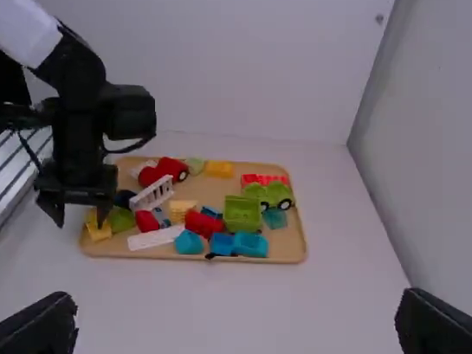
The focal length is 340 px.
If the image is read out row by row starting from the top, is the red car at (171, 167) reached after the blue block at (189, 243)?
no
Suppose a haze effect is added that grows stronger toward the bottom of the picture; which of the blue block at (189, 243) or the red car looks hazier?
the blue block
